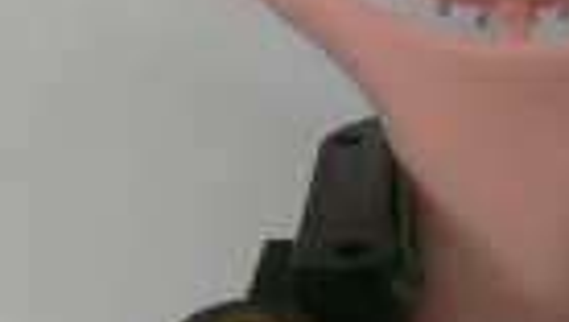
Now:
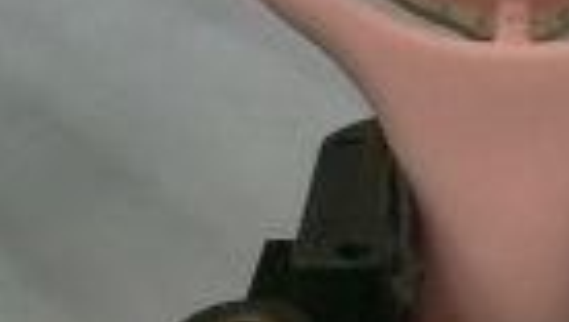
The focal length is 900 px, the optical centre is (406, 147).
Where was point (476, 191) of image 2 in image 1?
moved
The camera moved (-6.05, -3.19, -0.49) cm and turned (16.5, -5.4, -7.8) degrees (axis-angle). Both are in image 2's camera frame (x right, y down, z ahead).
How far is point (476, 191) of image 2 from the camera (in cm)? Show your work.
In image 1: it moved, so can't triangulate
Depth ≈ 7.6 cm
